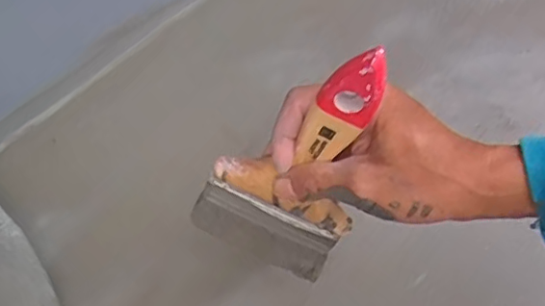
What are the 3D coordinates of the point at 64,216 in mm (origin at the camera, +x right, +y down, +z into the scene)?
(-192, 59, 531)

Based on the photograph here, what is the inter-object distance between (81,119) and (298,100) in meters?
0.351

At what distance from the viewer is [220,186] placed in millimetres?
393

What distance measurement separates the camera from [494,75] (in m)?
0.666

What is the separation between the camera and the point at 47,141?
59.8cm

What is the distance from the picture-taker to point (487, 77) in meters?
0.663

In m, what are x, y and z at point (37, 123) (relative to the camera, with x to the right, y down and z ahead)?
(-0.253, -0.032, 0.617)

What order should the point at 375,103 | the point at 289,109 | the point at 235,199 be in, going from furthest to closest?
the point at 235,199 > the point at 289,109 > the point at 375,103

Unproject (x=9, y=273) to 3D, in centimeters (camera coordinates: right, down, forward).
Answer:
(-21.3, 9.8, 46.6)

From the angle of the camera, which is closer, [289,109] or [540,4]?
[289,109]

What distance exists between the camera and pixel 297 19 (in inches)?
30.50

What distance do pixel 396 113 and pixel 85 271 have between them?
32.4 cm

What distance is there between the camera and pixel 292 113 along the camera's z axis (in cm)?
33.0

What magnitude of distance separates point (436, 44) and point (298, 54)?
0.542ft

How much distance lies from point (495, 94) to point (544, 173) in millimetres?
386

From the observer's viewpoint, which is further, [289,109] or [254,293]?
[254,293]

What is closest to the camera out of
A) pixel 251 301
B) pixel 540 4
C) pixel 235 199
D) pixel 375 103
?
pixel 375 103

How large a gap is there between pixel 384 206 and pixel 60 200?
0.349 meters

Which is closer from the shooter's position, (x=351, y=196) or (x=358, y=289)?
(x=351, y=196)

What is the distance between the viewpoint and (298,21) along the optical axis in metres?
0.773

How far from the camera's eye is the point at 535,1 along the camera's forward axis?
0.741 m

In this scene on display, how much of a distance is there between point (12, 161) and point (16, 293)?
0.176 m

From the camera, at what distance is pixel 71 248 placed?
1.687 feet
